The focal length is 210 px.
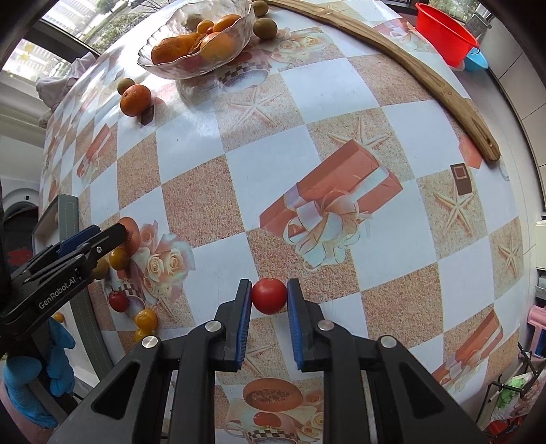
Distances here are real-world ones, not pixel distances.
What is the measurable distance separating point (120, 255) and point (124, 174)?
0.09 meters

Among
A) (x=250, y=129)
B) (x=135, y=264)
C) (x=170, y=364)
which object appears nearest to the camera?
(x=170, y=364)

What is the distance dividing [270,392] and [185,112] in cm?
26.2

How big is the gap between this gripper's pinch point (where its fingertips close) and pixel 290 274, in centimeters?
2.1

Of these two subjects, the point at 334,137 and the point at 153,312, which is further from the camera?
the point at 153,312

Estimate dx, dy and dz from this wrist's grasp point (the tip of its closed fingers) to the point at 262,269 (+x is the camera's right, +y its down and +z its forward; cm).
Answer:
(-0.5, -1.1, 1.6)

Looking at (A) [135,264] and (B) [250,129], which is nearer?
(B) [250,129]

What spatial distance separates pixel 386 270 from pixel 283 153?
0.360ft

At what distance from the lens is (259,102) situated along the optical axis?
0.15 metres

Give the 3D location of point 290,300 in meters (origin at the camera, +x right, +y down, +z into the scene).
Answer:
(0.011, 0.032, 0.098)

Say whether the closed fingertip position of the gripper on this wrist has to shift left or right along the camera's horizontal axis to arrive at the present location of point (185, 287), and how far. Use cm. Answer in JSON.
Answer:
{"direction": "left", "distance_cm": 6.8}

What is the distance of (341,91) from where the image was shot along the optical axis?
0.13 m

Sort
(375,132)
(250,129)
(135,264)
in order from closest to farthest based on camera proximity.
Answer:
(375,132)
(250,129)
(135,264)

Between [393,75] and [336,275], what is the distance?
0.18m

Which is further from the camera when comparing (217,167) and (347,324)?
(217,167)

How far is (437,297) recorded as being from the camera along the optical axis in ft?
0.38

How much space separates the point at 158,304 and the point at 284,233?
0.432 feet

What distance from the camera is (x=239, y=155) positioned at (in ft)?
0.50

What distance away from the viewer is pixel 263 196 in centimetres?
14.6

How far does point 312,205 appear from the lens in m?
0.14

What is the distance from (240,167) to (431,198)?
146mm

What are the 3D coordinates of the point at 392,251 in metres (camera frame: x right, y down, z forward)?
(0.086, 0.012, 0.126)

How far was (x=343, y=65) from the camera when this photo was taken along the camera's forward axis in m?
0.13

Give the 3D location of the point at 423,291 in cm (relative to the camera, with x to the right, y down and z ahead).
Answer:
(11.4, 4.3, 11.9)

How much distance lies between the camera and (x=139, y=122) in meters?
0.18

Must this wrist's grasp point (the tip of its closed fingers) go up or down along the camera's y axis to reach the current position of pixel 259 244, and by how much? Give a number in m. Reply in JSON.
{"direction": "up", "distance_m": 0.029}

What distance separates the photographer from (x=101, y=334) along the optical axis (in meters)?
0.19
